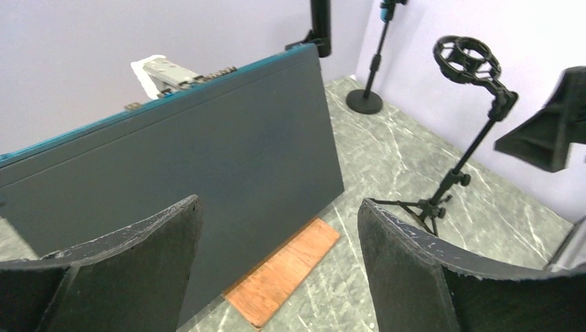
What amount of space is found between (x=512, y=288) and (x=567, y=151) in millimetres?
338

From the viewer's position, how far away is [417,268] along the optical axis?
3.26 inches

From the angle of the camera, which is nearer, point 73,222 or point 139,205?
point 73,222

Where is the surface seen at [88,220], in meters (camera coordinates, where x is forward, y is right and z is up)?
(0.314, -0.217, -0.056)

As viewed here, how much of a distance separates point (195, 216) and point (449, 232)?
59.7 centimetres

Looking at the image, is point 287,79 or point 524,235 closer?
point 287,79

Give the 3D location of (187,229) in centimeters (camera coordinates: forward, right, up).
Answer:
(12.6, -4.4, -2.6)

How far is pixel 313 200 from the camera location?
549 millimetres

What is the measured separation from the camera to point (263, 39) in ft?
2.31

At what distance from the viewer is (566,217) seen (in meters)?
0.68

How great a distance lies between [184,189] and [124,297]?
12.44 inches

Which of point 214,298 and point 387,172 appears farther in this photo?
point 387,172

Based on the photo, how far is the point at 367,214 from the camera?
13.3 cm

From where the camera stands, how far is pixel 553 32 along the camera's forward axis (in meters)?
0.57

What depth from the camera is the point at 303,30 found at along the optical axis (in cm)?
76.0

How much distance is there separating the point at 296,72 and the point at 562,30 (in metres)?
0.53

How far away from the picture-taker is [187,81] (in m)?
0.39
